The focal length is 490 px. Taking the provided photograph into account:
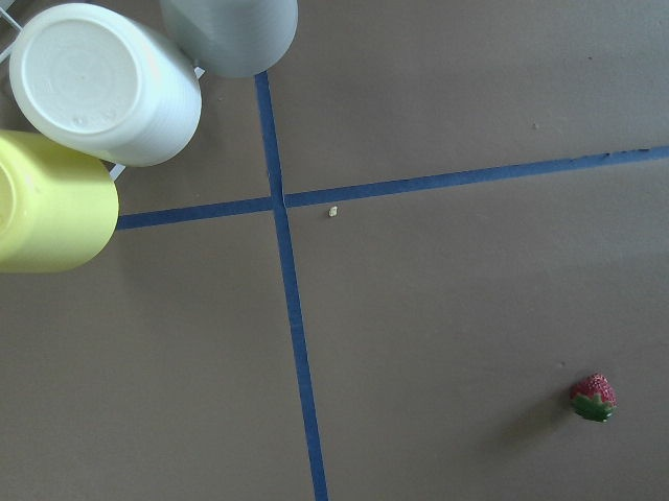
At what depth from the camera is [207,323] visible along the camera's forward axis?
0.353m

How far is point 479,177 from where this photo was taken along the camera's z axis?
14.71 inches

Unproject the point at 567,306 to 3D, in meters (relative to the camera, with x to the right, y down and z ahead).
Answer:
(0.185, 0.042, 0.387)

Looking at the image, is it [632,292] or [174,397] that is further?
[632,292]

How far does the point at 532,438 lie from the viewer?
389 mm

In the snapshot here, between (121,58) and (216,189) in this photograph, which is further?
(216,189)

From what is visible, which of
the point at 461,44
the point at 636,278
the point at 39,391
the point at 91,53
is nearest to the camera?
the point at 91,53

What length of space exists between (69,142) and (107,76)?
0.031 meters

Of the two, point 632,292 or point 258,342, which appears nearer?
point 258,342

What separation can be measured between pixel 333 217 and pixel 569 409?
0.806 feet

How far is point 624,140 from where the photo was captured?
0.387 metres

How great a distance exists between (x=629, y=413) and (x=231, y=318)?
33.2 centimetres

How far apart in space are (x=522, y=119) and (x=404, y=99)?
95 mm

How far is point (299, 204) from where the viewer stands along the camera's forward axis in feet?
1.174

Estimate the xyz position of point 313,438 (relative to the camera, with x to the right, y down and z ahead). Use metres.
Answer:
(-0.017, 0.140, 0.367)

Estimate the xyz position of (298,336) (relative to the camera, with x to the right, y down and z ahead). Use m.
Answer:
(-0.027, 0.062, 0.362)

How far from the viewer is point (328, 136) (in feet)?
1.173

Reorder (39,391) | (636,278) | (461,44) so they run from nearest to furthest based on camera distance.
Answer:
(39,391) → (461,44) → (636,278)

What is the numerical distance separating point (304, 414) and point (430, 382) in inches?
3.91

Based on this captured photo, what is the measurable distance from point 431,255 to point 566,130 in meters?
0.145

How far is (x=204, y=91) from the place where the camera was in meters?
0.345

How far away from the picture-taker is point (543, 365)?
0.387 meters

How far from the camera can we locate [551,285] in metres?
0.385
